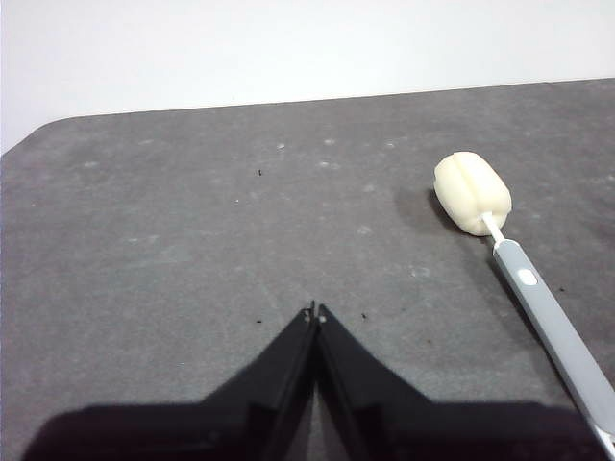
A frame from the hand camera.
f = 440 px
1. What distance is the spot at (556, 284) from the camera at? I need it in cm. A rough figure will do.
Around 32cm.
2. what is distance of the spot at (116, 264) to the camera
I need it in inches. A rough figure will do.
Around 14in.
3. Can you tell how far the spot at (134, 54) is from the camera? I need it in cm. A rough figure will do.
Around 67cm.
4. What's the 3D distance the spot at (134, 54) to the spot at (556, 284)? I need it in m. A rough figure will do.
Around 0.65m.
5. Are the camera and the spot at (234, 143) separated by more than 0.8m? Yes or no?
No.
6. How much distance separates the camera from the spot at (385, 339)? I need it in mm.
Around 284mm.
